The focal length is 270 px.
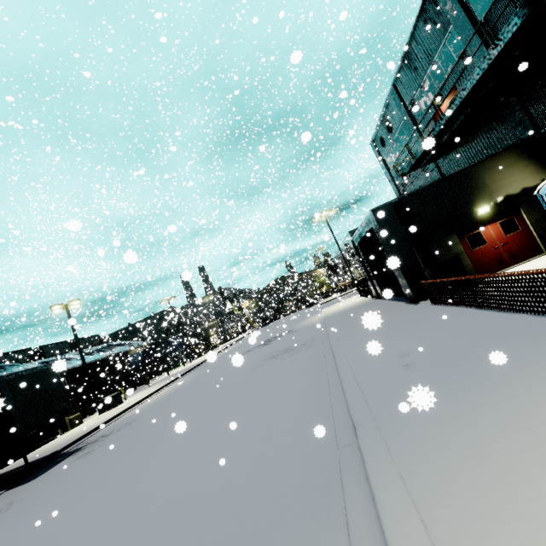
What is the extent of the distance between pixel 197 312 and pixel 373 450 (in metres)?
66.4

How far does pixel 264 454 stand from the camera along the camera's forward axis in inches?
215

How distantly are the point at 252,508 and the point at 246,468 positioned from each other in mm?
1221

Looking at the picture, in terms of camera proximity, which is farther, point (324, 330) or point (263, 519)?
point (324, 330)

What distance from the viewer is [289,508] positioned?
3.71 meters

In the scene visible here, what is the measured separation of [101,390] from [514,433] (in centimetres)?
4336

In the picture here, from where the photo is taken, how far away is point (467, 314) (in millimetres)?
7926

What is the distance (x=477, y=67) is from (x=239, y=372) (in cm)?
1784

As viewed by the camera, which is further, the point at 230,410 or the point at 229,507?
the point at 230,410

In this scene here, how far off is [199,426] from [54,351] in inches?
1726

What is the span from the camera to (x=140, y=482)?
21.9ft

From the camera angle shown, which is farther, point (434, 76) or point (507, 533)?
point (434, 76)

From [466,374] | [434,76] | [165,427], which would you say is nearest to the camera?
[466,374]

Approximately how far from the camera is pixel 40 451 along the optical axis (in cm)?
1652

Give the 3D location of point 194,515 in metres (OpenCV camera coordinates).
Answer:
(-1.29, 3.97, 4.46)

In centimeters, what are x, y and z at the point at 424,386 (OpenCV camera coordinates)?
(271, 202, 488)

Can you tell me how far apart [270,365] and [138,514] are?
9277mm

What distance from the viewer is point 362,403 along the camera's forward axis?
5176mm

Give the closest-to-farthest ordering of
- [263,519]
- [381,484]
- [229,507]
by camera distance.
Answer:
1. [381,484]
2. [263,519]
3. [229,507]

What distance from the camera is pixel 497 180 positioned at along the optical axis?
12.7 m

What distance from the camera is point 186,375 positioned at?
27109 mm

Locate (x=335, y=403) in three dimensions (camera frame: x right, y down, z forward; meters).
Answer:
(1.42, 2.96, 6.18)

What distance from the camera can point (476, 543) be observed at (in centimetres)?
214
